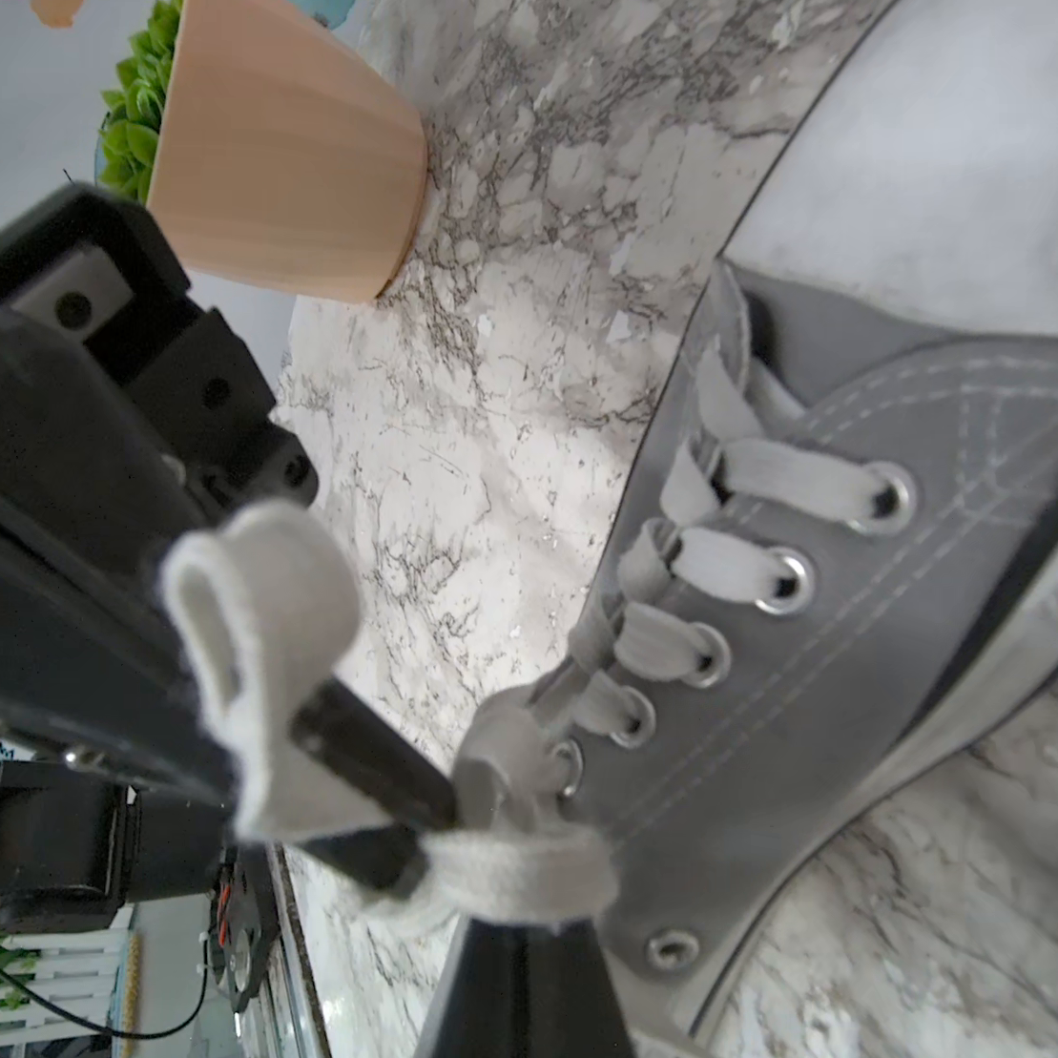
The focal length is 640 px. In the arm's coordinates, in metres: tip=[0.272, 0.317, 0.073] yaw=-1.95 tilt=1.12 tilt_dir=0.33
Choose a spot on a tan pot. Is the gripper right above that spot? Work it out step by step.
Tan pot: pixel (293, 153)
Going straight down, the gripper lands at: (613, 894)
Error right in the image: about -0.168 m
Error up in the image: about 0.271 m
Image right, in the arm's axes = (cos(yaw), sin(yaw)) = (cos(-1.95), sin(-1.95)) = (-0.370, -0.929)
Image up, in the arm's axes = (-sin(yaw), cos(yaw)) = (0.929, -0.370)
Move = error right * image right + error up * image up = -0.168 * (-0.370, -0.929) + 0.271 * (0.929, -0.370) = (0.314, 0.056) m
New position = tip + move = (0.272, 0.317) + (0.314, 0.056) = (0.586, 0.373) m
Length of the move = sqrt(0.314^2 + 0.056^2) = 0.319 m
Lined up (within 0.02 m)? 0.319 >= 0.02, so no
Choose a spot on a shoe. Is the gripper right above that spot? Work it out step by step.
Shoe: pixel (999, 316)
Going straight down, the gripper lands at: (613, 894)
Error right in the image: about 0.065 m
Error up in the image: about 0.069 m
Image right, in the arm's axes = (cos(yaw), sin(yaw)) = (cos(-1.95), sin(-1.95)) = (-0.370, -0.929)
Image up, in the arm's axes = (-sin(yaw), cos(yaw)) = (0.929, -0.370)
Move = error right * image right + error up * image up = 0.065 * (-0.370, -0.929) + 0.069 * (0.929, -0.370) = (0.040, -0.086) m
New position = tip + move = (0.272, 0.317) + (0.040, -0.086) = (0.312, 0.231) m
Length of the move = sqrt(0.040^2 + (-0.086)^2) = 0.095 m
Lined up (within 0.02 m)? 0.095 >= 0.02, so no
